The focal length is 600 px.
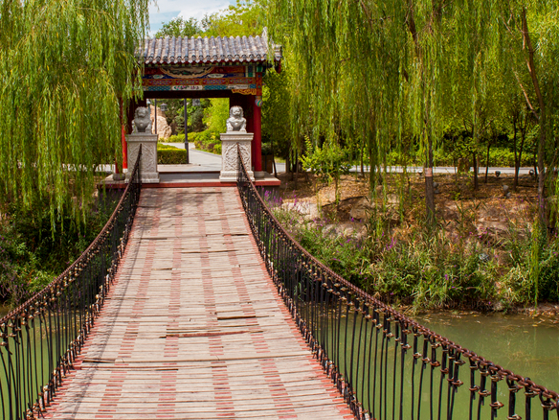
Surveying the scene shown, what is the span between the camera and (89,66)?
31.4 ft

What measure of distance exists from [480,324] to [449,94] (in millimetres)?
3710

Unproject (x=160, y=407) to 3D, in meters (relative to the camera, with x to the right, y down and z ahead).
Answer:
(-0.91, 1.49, 4.60)

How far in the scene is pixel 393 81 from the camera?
10.3 metres

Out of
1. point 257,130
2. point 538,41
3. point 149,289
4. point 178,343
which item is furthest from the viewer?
point 257,130

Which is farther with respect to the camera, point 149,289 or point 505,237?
point 505,237

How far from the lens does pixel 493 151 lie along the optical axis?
789 inches

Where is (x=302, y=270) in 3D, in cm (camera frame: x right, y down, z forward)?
(23, 63, 646)

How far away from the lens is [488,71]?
10006mm

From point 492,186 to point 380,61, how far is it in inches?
205

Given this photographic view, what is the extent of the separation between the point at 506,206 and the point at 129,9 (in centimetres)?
810

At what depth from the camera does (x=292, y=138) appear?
12.7 metres

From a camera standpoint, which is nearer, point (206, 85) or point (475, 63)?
point (475, 63)

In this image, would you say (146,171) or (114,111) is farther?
(146,171)

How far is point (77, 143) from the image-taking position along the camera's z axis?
9300mm

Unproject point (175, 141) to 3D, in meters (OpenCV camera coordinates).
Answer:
(-6.64, -4.36, 37.54)

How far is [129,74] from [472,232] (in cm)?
678

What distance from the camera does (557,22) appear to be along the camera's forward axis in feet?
28.0

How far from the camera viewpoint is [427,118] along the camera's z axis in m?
9.93

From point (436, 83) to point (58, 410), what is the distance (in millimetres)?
7575

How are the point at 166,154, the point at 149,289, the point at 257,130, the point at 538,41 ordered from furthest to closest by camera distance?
the point at 166,154 > the point at 257,130 > the point at 538,41 > the point at 149,289

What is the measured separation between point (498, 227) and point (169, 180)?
6627 mm

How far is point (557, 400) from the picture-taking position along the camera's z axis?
2833mm
